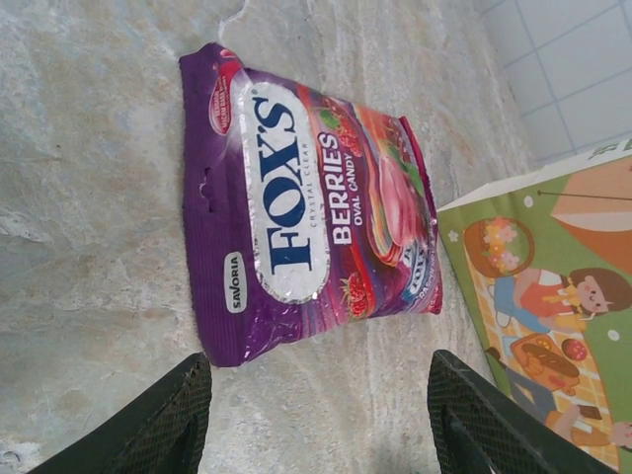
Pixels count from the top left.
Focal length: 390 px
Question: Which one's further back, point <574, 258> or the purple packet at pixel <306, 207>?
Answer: point <574, 258>

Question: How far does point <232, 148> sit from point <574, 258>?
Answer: 20cm

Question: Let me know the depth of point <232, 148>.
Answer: 16cm

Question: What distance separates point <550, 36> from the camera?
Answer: 48cm

